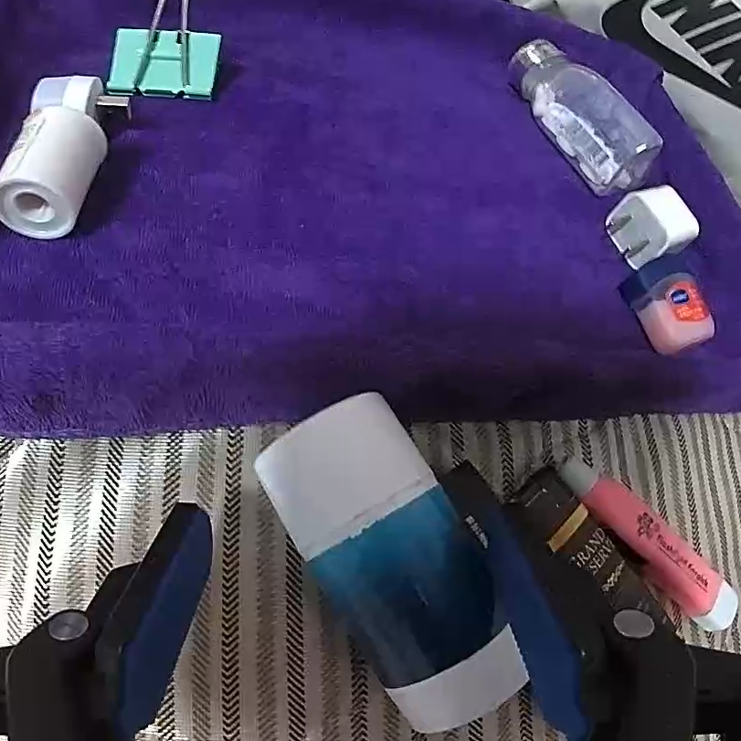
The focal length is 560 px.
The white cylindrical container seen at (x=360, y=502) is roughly 33 mm across.
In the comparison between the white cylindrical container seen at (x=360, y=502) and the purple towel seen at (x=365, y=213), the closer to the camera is the white cylindrical container.
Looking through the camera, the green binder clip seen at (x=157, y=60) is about 180 mm away.
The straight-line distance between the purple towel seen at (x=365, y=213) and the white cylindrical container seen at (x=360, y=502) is 108 mm.
